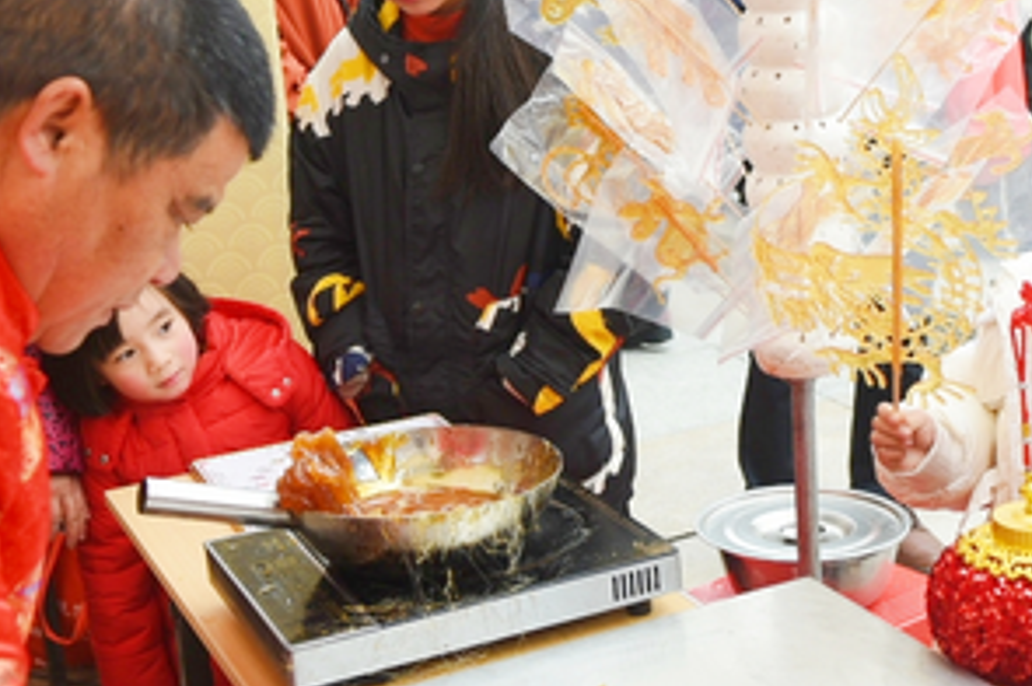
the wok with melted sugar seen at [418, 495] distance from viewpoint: 1.98 metres
